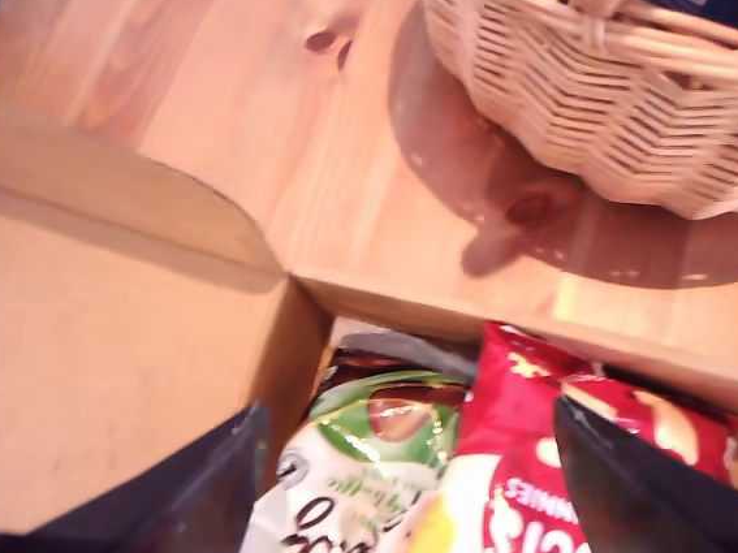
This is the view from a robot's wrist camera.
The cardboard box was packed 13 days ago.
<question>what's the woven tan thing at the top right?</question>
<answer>It's a wicker basket.</answer>
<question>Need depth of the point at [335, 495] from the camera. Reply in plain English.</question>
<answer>The depth is 193 mm.</answer>
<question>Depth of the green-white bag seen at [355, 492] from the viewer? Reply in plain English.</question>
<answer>Depth: 196 mm.</answer>
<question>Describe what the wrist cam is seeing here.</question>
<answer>The gripper is over an open cardboard box holding shiny snack-style bags, one white and green and one mostly red. The box sits on a knotty wooden surface. Part of a wicker basket is visible at the top right, casting a shadow on the wood.</answer>
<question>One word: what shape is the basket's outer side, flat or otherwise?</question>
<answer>Curved</answer>
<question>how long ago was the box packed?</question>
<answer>13 days ago</answer>
